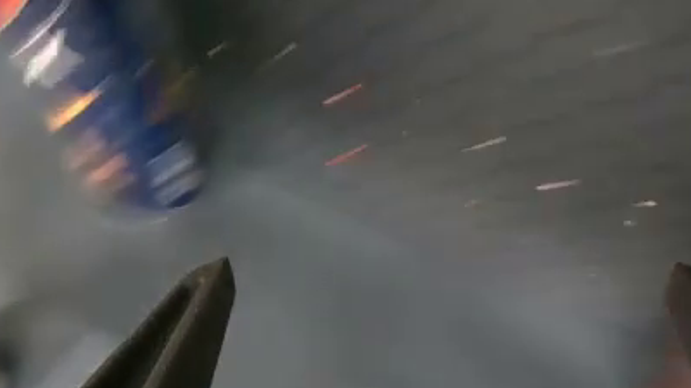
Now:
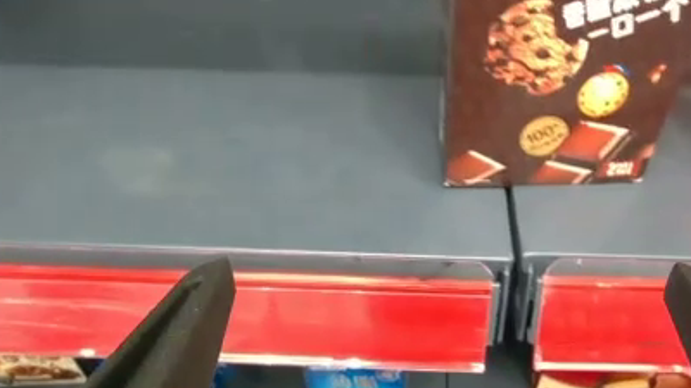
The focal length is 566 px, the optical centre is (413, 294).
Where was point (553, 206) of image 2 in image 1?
out of view
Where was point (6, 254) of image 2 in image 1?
out of view
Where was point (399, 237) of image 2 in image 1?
out of view
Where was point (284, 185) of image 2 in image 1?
out of view
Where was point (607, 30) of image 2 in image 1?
out of view
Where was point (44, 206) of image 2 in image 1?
out of view
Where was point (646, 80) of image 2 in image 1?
out of view
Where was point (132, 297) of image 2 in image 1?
out of view
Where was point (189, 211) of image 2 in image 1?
out of view
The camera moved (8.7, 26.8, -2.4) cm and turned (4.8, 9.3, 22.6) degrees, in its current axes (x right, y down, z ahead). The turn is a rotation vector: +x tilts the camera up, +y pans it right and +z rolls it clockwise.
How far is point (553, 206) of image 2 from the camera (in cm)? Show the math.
In image 1: out of view, so can't triangulate
Depth by eye: about 24.7 cm
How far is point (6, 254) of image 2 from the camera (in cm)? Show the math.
In image 1: out of view, so can't triangulate
Depth by eye: about 22.8 cm
